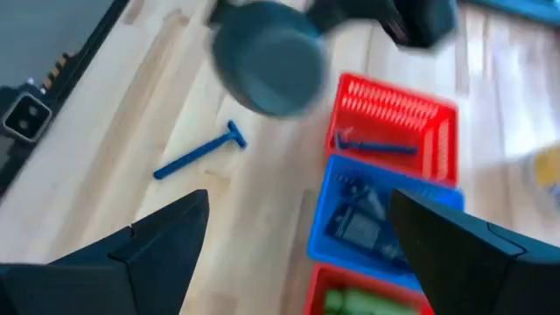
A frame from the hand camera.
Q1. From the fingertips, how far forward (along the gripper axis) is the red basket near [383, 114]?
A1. Measured along the approach axis, the fingertips are short of the red basket near [383, 114] by 11.3 inches.

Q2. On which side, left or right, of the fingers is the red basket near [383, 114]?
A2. Horizontally, the red basket near [383, 114] is offset from the gripper to the right.

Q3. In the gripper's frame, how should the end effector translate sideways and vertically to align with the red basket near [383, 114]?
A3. The in-plane displacement from the gripper axis to the red basket near [383, 114] amounts to 5.2 inches right and 1.0 inches down.

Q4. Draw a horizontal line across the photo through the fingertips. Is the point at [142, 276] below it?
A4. Yes.

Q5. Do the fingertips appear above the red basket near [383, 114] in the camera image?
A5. No.

